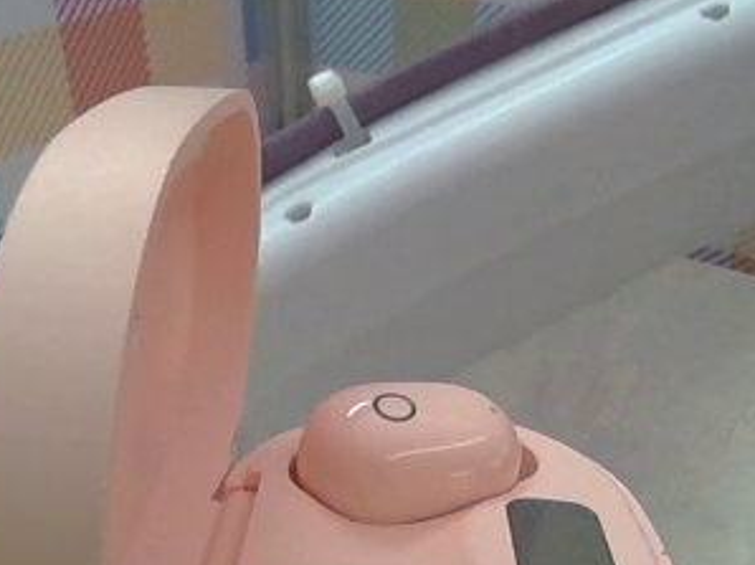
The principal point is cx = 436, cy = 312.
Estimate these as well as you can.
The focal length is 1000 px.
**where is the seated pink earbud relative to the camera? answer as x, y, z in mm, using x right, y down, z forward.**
-4, 12, 88

